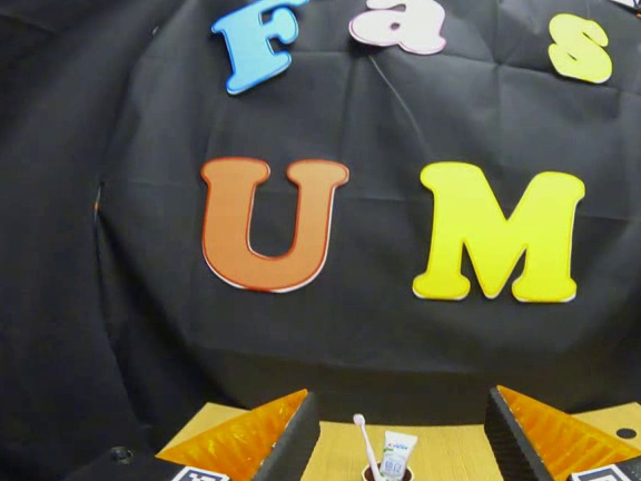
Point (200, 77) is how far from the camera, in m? Seen from the camera, point (200, 77) lies at a depth of 0.772 meters.
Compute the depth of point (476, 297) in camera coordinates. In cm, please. The range from the camera to point (476, 297) is 60.7 centimeters.
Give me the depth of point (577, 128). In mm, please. Point (577, 128) appears at a camera distance of 543 millimeters.
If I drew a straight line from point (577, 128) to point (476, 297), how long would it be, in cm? Point (476, 297) lies at a distance from point (577, 128) of about 45.4 centimeters.
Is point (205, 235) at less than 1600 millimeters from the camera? yes
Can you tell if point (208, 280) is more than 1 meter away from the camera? no
